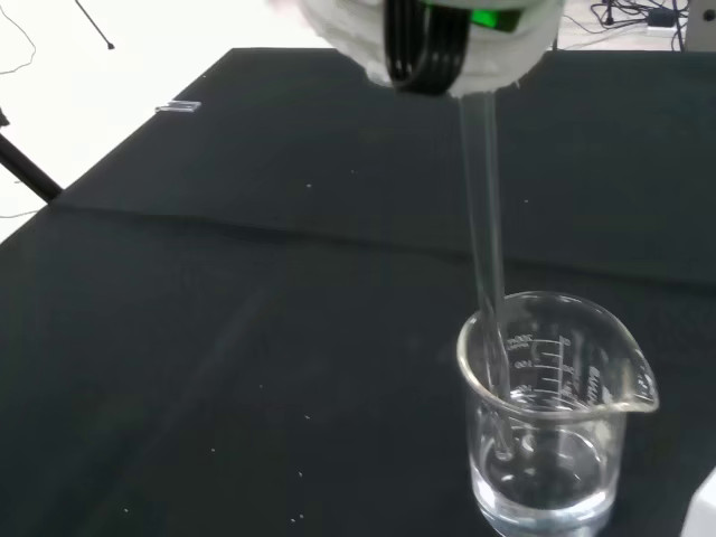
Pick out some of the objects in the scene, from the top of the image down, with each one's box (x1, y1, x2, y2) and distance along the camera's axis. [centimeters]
- white power strip: [647, 26, 677, 38]; 241.8 cm
- clear glass beaker: [458, 292, 659, 537]; 30.4 cm

